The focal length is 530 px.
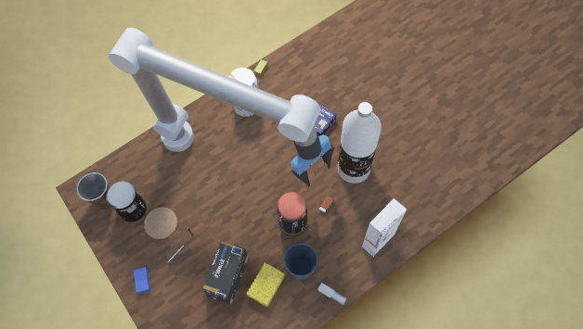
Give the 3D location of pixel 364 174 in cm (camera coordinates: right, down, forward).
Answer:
(18.9, 2.7, 138.2)

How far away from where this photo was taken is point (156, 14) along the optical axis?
2.54 meters

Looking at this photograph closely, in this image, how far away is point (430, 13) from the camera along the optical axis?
5.428ft

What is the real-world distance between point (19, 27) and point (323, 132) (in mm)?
1860

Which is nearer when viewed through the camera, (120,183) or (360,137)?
(360,137)

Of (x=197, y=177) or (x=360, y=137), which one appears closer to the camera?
(x=360, y=137)

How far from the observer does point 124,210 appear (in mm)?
1308

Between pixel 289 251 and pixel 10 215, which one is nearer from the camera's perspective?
pixel 289 251

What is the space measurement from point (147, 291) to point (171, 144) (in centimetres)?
40.0

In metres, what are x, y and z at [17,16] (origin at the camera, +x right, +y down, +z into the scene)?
(-1.354, -0.734, 2.560)

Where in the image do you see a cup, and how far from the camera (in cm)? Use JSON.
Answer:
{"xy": [301, 260], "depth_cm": 132.7}

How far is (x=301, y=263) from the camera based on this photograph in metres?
1.32

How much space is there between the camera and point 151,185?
1.43 metres

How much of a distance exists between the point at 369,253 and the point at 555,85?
2.412 feet

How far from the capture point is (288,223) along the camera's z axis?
1.27 m

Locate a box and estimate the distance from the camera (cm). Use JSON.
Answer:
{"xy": [226, 272], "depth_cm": 124.5}

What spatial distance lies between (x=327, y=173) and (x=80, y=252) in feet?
3.77

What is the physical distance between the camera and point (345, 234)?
135.9 cm

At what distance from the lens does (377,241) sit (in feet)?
4.02

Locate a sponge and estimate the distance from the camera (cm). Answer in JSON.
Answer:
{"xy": [265, 284], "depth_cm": 127.9}
